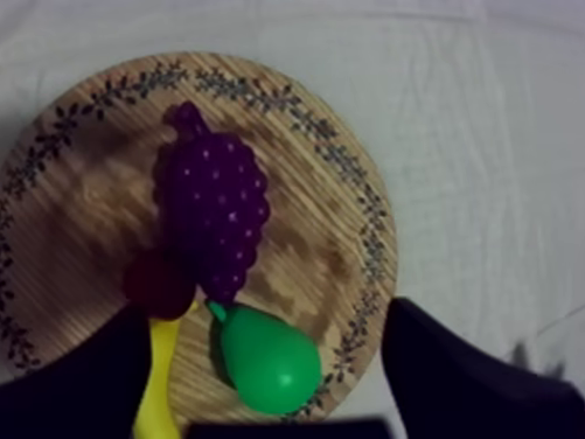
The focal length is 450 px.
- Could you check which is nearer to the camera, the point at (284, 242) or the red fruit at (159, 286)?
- the red fruit at (159, 286)
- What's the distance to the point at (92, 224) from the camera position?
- 0.303 m
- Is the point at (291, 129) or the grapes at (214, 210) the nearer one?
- the grapes at (214, 210)
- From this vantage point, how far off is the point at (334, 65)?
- 0.361 m
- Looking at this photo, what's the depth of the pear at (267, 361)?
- 0.295 m
